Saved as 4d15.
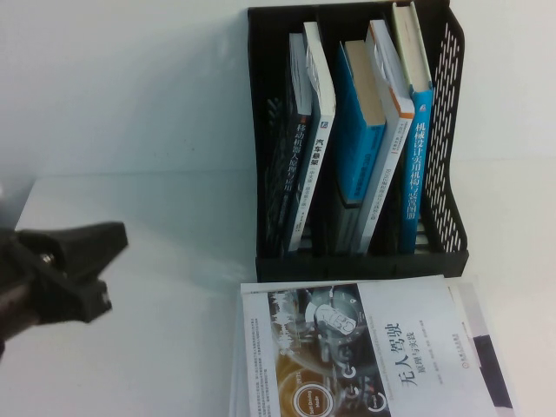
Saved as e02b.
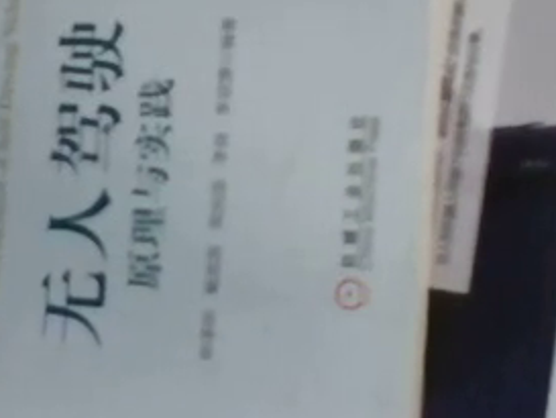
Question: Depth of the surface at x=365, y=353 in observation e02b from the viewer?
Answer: 0.268 m

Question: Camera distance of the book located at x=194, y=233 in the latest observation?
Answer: 0.282 m

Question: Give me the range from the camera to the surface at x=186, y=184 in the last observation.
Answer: 0.284 m

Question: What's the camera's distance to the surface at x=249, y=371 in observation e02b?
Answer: 0.274 m

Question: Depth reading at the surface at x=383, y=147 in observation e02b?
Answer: 0.273 m

